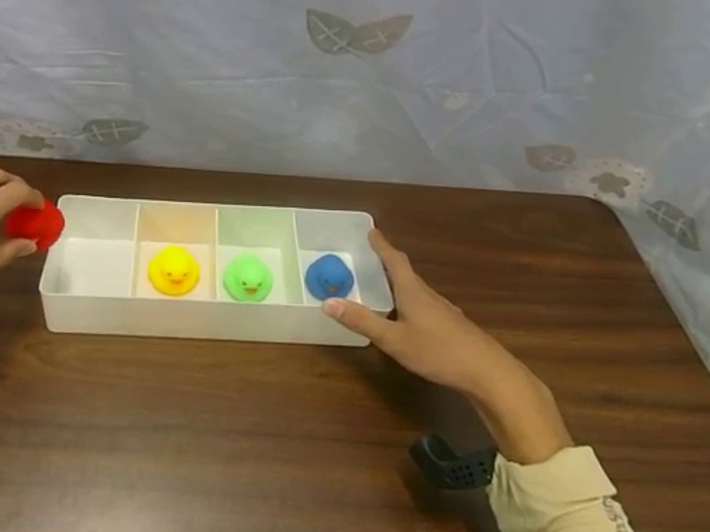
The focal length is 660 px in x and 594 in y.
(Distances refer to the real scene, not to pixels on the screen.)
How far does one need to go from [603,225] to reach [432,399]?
1.144ft

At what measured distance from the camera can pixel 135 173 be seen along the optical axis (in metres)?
0.709

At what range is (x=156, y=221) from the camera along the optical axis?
58.7cm

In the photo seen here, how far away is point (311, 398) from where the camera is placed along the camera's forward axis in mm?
580

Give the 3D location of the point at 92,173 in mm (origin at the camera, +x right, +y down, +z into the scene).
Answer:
(-283, -109, 684)

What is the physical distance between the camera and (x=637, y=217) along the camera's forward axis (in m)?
0.804

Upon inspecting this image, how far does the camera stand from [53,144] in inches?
25.08

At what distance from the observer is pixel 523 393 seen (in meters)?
0.497

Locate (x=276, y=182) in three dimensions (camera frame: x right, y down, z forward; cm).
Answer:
(-8.6, -10.3, 74.7)

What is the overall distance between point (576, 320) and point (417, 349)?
0.817 ft

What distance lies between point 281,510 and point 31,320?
26.2cm

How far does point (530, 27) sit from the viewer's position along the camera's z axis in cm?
58.8

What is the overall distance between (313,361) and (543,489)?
0.203 metres

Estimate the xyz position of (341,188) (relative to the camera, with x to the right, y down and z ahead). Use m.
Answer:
(-0.014, -0.095, 0.757)

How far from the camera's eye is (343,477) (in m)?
0.550

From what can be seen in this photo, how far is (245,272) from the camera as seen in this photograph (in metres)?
0.607
